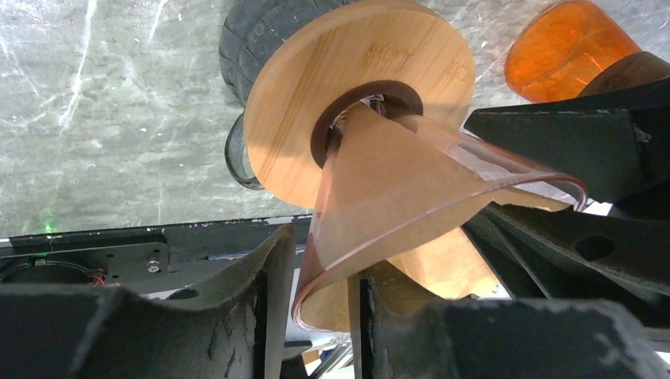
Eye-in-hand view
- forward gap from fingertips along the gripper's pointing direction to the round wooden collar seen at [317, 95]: 4.2 centimetres
